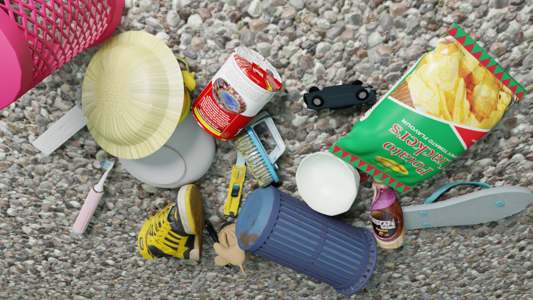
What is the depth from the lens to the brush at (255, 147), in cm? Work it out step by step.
Edges: (263, 111), (263, 187)
True size parallel to the image plane ≈ 13.3 cm
Apparent size = 187 - 111 = 76 px
Focal length ≈ 380 px
Depth = focal length × true size / apparent size = 380 × 13.3 / 76 = 66.5 cm
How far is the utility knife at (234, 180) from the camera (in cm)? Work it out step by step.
Edges: (242, 155), (229, 216)
True size parallel to the image plane ≈ 12.2 cm
Apparent size = √((242 - 229)² + (216 - 155)²) = 62 px
Depth = focal length × true size / apparent size = 380 × 12.2 / 62 = 74.8 cm
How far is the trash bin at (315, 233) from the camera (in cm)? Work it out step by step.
Edges: (240, 210), (373, 270)
True size parallel to the image plane ≈ 28.1 cm
Apparent size = √((373 - 240)² + (270 - 210)²) = 146 px
Depth = focal length × true size / apparent size = 380 × 28.1 / 146 = 73.1 cm
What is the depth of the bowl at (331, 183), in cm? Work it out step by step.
Edges: (295, 179), (360, 179)
True size parallel to the image plane ≈ 11.6 cm
Apparent size = 360 - 295 = 65 px
Depth = focal length × true size / apparent size = 380 × 11.6 / 65 = 67.8 cm
